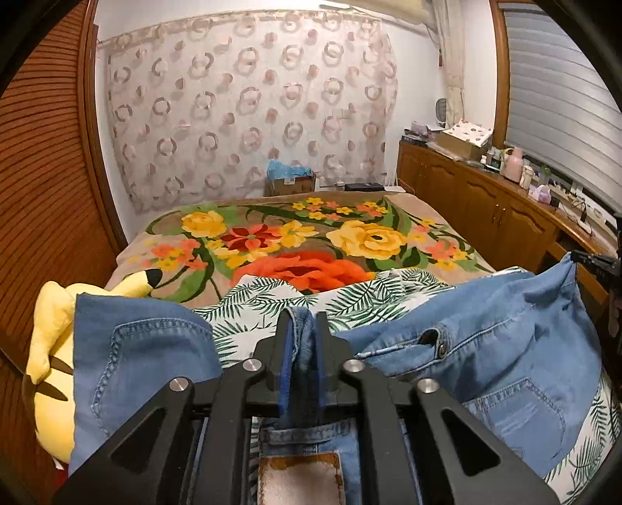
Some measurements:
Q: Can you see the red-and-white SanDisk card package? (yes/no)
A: no
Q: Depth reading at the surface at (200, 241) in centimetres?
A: 79 cm
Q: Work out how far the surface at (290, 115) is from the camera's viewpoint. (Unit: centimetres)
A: 150 cm
